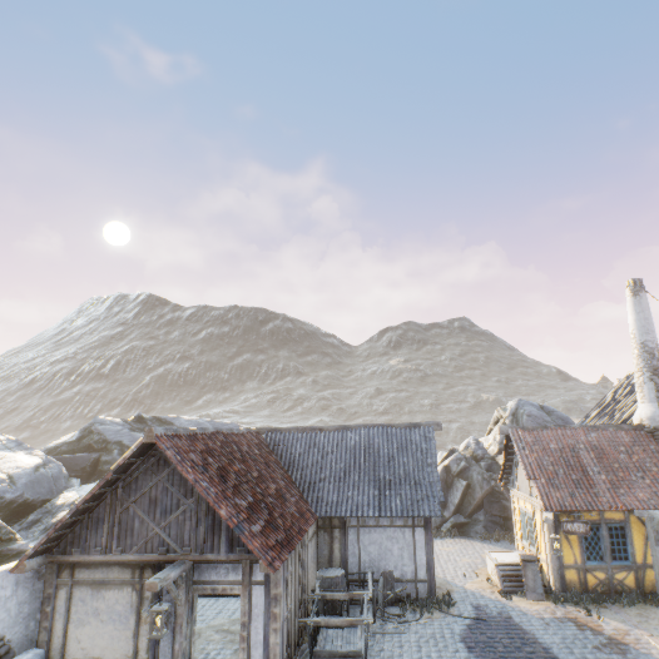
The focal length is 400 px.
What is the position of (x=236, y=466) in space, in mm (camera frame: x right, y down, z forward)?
(-2696, 4132, 11822)

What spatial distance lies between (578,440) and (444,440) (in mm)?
47608

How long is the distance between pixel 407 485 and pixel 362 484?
5.40 ft

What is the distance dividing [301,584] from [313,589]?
4.12 ft

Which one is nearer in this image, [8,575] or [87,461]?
[8,575]

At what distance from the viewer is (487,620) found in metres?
11.7

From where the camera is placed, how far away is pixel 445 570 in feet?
52.9

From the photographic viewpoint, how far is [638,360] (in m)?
16.4

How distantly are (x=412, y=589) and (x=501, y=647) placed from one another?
3673 mm

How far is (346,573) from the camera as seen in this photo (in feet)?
44.5

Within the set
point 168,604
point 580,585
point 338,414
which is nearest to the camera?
point 168,604

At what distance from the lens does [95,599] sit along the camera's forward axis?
982 cm

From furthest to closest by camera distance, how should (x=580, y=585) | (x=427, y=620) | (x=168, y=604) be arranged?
(x=580, y=585) > (x=427, y=620) > (x=168, y=604)

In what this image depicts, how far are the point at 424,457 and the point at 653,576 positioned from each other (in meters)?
8.62

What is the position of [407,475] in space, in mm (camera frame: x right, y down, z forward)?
(2945, 5533, 14474)

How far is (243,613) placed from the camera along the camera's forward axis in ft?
30.2

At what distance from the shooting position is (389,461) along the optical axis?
15.1 metres

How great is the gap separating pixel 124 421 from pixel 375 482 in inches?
893

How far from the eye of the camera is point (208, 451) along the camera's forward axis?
37.0 ft

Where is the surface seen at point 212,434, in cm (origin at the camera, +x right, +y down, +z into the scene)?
(-358, 335, 1256)

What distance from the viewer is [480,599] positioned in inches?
521

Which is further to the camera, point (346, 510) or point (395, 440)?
point (395, 440)

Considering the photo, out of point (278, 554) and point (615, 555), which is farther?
point (615, 555)
